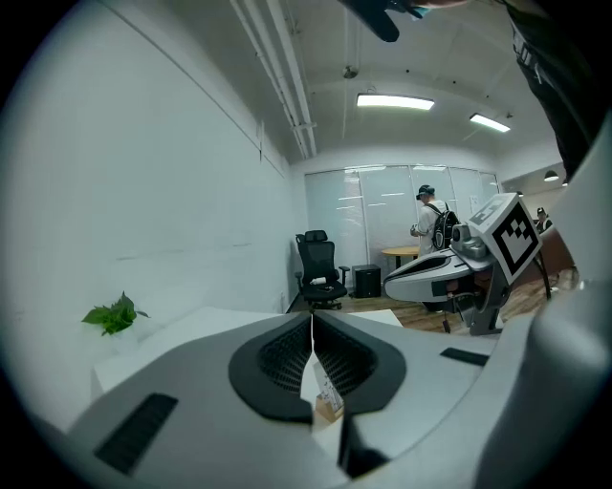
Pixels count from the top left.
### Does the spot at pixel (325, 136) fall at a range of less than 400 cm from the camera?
Yes

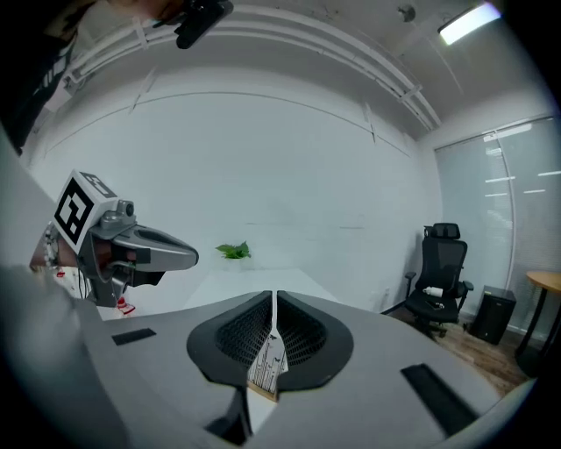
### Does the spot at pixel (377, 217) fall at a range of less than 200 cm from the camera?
Yes

